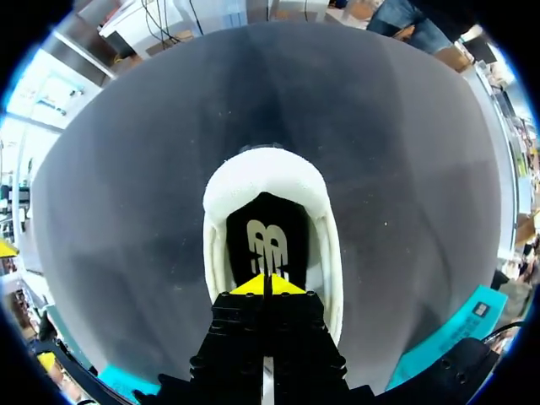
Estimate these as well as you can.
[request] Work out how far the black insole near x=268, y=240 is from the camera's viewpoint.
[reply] Its depth is about 0.128 metres.
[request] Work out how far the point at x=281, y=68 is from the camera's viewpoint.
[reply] Its depth is about 0.171 metres.
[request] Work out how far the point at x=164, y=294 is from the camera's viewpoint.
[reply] Its depth is about 0.179 metres.
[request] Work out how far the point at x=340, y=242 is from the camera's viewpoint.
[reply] Its depth is about 0.177 metres.
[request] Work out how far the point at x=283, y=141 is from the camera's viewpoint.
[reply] Its depth is about 0.174 metres.
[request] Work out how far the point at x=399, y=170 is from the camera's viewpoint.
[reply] Its depth is about 0.175 metres.
